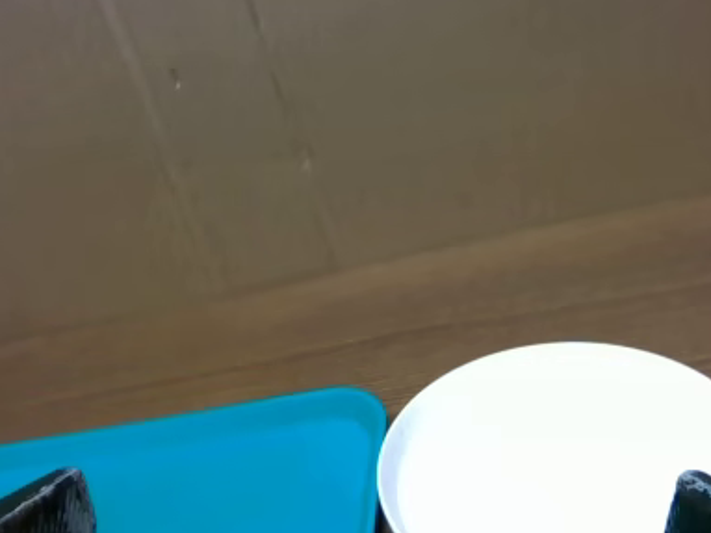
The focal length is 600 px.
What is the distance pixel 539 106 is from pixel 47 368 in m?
0.583

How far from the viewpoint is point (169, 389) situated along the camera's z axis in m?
0.540

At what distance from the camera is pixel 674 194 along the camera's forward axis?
1.927ft

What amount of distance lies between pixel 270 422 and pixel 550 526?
0.217 meters

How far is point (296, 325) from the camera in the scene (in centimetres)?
57.7

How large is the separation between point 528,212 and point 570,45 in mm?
164

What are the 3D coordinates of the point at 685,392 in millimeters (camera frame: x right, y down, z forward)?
(179, 68, 316)

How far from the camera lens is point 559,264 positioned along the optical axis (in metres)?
0.529

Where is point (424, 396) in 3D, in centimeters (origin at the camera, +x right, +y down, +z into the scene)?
(4.2, 7.9, 36.5)

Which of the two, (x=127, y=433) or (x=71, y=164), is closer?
(x=127, y=433)

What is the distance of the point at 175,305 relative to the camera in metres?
0.724

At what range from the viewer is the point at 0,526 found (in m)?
0.074

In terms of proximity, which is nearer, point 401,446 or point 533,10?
point 401,446

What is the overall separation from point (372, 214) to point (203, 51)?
23.4 cm

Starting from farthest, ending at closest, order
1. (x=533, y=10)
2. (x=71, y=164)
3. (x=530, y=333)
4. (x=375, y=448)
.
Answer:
(x=71, y=164) > (x=533, y=10) > (x=530, y=333) > (x=375, y=448)

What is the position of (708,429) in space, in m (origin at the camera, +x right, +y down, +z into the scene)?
(0.179, 0.083, 0.296)

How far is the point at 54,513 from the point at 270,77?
567mm

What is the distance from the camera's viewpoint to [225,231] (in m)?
0.681

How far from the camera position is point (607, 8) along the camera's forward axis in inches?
20.99

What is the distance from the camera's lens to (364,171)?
2.067 feet

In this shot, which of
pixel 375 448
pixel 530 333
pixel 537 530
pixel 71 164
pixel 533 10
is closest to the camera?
pixel 537 530

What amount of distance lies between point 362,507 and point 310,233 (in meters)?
0.375
